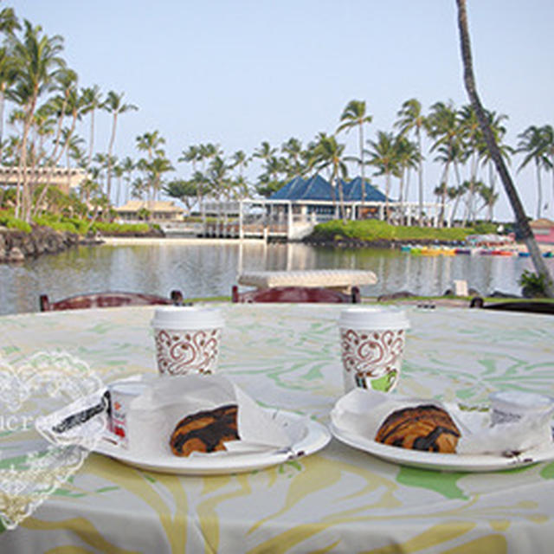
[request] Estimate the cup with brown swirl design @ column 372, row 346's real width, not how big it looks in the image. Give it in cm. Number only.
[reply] 8
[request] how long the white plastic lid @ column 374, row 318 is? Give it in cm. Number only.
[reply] 9
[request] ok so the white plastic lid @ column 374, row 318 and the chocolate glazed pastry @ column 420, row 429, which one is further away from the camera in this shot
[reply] white plastic lid
